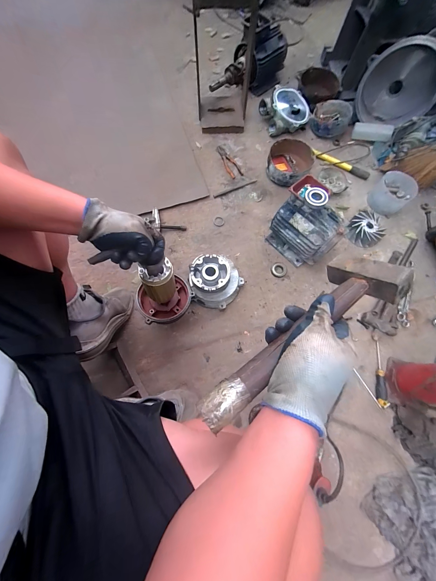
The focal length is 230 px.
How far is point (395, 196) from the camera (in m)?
0.957
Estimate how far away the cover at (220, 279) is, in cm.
85.1
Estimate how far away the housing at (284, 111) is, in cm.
112.9
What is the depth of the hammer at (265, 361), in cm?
30.0
